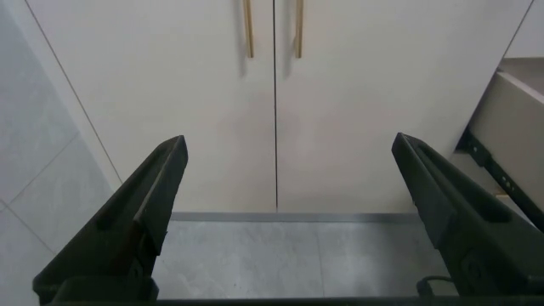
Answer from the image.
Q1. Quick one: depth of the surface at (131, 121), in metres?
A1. I'd say 0.591 metres.

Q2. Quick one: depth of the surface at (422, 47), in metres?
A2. I'd say 0.475 metres.

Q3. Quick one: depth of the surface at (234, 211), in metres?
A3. I'd say 0.777 metres.

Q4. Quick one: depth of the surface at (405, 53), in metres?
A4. I'd say 0.483 metres.

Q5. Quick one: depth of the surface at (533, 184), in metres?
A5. I'd say 0.436 metres.

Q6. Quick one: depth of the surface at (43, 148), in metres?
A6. I'd say 0.526 metres.

